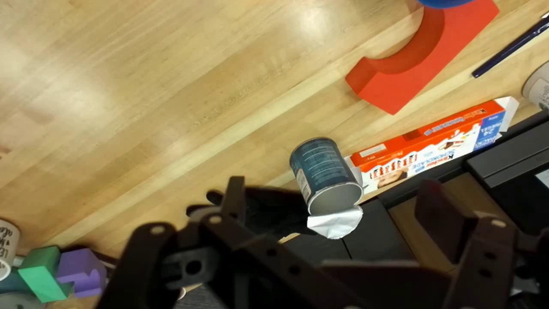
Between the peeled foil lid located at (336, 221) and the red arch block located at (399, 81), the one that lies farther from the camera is the peeled foil lid.
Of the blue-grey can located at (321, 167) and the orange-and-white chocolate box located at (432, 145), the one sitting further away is the orange-and-white chocolate box.
